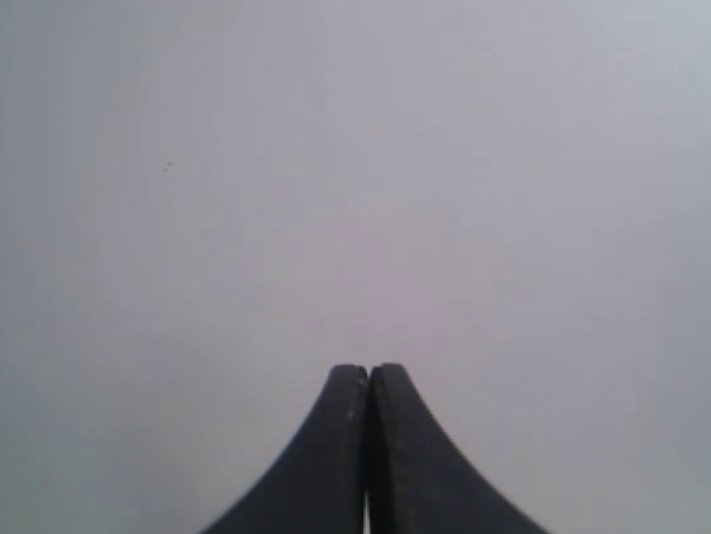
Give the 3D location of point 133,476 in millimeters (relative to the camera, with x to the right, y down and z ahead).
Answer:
(-228, 214, 677)

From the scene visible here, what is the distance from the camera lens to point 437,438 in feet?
0.291

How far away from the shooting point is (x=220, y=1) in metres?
0.567

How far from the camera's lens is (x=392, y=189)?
2.006 ft

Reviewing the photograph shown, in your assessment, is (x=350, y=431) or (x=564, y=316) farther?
(x=564, y=316)

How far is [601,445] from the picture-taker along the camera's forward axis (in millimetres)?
682

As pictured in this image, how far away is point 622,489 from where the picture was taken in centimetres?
69.5

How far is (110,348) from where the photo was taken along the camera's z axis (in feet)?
2.113

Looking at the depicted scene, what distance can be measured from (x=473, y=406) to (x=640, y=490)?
0.677ft

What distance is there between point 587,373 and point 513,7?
371 millimetres

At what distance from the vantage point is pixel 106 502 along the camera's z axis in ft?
2.238

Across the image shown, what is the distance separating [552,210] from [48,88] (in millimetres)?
486

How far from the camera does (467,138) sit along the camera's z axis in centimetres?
60.2

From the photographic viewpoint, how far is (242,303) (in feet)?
2.085

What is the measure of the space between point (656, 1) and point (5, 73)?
0.598 metres

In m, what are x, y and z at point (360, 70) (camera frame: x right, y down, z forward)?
(0.004, -0.183, 0.584)

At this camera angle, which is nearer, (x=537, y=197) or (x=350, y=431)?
(x=350, y=431)

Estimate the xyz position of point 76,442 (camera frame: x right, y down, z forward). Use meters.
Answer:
(-0.282, 0.177, 0.666)

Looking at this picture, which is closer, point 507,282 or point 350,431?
point 350,431

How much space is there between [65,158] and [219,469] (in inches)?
13.63

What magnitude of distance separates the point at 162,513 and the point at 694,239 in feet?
2.002
